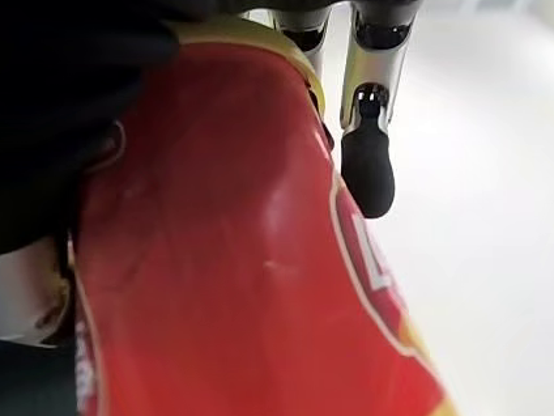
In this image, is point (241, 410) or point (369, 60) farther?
point (369, 60)

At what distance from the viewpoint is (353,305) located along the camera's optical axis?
8.0 cm

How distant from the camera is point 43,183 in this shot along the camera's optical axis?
7.0cm

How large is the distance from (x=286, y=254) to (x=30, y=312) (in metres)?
0.056

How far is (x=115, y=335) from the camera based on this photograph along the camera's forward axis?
0.249ft

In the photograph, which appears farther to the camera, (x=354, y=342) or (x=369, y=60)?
(x=369, y=60)

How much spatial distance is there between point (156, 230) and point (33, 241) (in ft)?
0.077

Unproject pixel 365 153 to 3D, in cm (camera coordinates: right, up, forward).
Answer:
(3.0, 1.8, 13.9)

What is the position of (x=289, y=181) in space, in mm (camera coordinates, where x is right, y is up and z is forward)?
(3, 5, 84)

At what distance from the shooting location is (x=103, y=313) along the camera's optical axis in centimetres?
7.7

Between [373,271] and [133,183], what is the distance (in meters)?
0.052

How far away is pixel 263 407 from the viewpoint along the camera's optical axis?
7.4 centimetres

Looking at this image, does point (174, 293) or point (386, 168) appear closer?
point (174, 293)

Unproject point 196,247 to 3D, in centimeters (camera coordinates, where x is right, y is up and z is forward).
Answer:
(-1.6, -0.8, 8.2)

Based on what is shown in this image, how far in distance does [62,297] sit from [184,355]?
0.113 ft

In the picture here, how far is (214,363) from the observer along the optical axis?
3.02 inches

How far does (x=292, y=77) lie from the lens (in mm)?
92

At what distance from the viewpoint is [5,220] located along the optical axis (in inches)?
2.77

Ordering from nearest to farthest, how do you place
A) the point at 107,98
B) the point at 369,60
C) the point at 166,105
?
the point at 107,98 → the point at 166,105 → the point at 369,60

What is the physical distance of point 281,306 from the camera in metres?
0.078

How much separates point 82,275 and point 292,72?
6.1cm

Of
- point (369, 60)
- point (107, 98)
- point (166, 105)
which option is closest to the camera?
point (107, 98)

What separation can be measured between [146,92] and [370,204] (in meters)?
0.082
